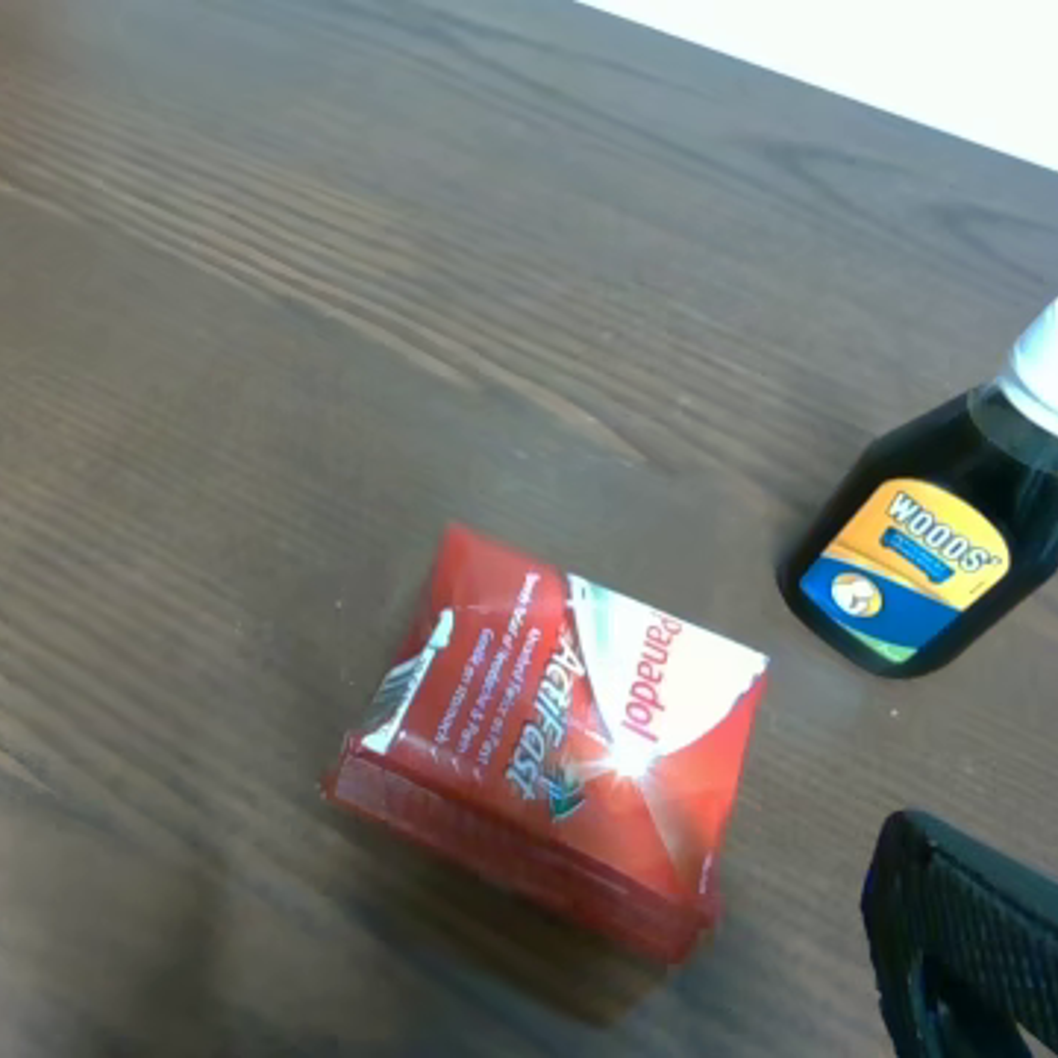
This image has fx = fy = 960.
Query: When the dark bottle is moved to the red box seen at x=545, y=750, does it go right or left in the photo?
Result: left
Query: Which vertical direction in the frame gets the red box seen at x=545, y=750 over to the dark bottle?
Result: up
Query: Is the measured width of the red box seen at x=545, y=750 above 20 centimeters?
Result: no
